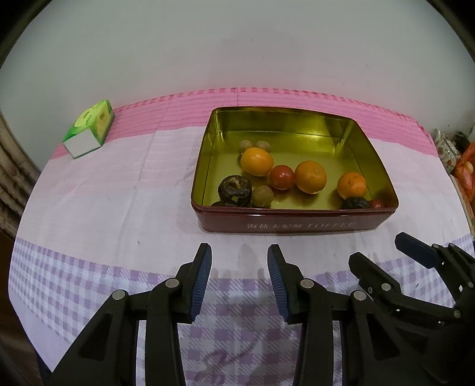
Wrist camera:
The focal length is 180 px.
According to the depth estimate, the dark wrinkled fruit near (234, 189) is 20 cm from the camera.
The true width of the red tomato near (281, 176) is 3 cm.
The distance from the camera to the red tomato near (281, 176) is 21 cm.
